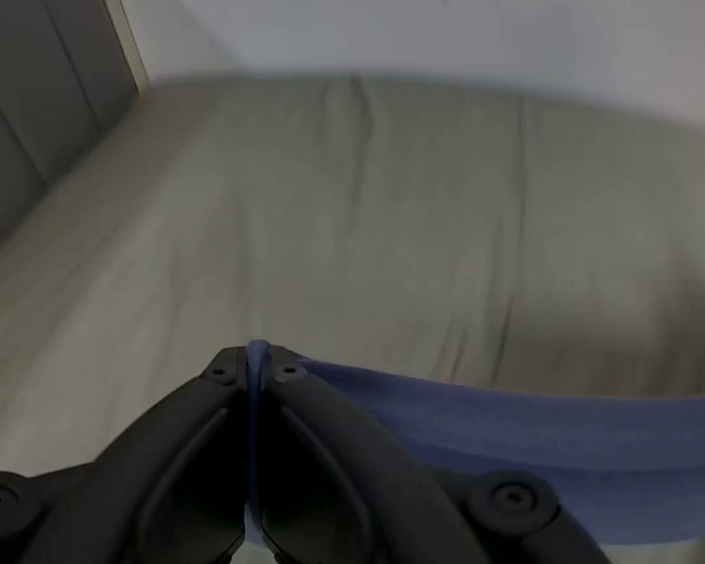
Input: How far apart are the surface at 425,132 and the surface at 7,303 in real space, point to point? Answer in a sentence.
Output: The vector from the surface at 425,132 to the surface at 7,303 has a length of 573 mm.
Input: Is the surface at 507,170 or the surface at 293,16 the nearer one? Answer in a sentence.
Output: Weighing the surface at 507,170 against the surface at 293,16 for camera distance, the nearer is the surface at 507,170.
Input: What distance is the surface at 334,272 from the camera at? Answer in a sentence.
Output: Seen from the camera, the surface at 334,272 lies at a depth of 347 mm.
